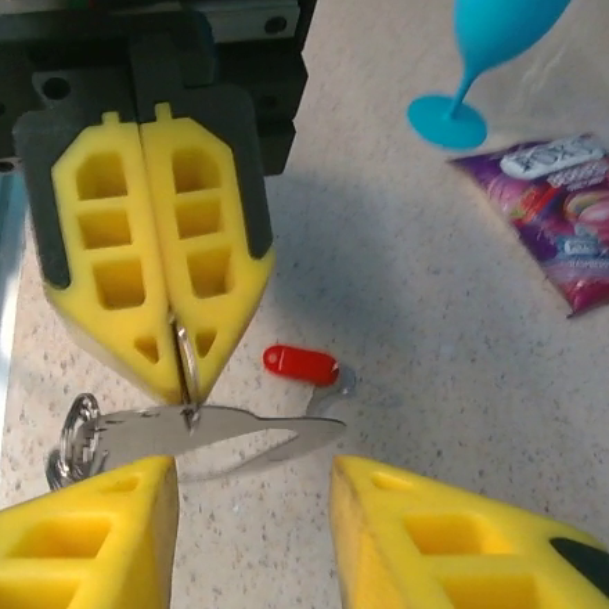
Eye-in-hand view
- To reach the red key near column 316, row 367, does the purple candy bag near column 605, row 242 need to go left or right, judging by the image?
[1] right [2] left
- 2
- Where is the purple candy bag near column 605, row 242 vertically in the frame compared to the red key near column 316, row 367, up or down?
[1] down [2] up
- 2
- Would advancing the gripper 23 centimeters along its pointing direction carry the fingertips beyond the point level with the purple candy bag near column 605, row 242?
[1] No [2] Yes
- 1
